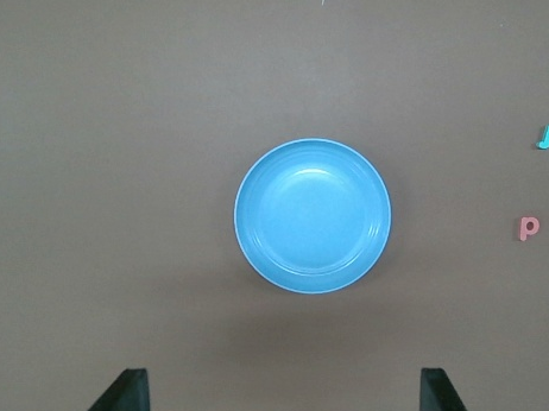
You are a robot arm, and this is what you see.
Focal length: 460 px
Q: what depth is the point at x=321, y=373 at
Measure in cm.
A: roughly 62.3 centimeters
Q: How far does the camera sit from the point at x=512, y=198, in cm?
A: roughly 58.6 centimeters
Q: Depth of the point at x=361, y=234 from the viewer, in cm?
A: roughly 59.2 centimeters
